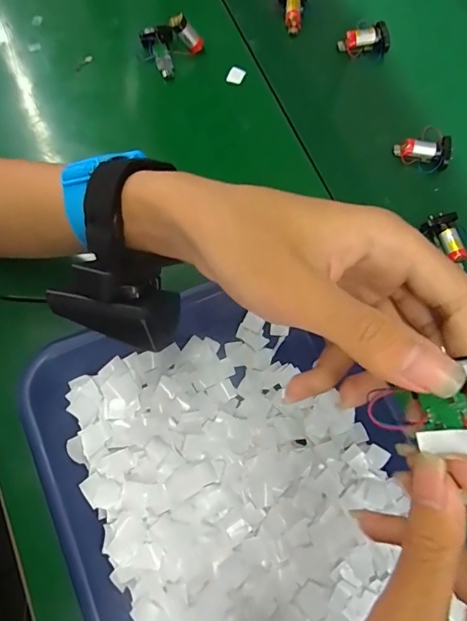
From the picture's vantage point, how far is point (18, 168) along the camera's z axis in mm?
283

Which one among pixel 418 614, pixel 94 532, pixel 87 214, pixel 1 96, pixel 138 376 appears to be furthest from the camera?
pixel 1 96

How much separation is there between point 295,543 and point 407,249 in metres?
0.242

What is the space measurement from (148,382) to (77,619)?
0.165 metres

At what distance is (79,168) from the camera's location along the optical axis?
0.236 metres

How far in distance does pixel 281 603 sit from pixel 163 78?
0.467m

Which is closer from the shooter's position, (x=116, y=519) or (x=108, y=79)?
(x=116, y=519)

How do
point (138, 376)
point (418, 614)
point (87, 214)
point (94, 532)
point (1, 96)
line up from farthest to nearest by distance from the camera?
point (1, 96) > point (138, 376) > point (94, 532) > point (87, 214) > point (418, 614)

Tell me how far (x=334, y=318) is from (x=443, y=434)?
0.190 feet

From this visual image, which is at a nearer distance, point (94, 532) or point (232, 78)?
point (94, 532)

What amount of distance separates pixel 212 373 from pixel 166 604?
0.158 m

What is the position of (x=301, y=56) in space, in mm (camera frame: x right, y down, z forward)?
(74, -276, 493)

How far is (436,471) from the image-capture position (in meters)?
0.164

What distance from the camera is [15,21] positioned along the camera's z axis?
18.32 inches

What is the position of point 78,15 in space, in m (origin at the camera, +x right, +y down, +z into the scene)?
(-0.159, -0.305, 0.468)

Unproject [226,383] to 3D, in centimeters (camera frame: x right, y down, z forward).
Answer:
(-0.6, 5.7, 36.2)

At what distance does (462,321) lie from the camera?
17.3 cm

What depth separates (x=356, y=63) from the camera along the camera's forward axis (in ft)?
1.614

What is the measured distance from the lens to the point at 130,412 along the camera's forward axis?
0.348m

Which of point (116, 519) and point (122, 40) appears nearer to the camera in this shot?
point (116, 519)

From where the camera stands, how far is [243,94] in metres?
0.462

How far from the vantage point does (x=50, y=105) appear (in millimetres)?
434

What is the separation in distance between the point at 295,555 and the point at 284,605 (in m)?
0.031
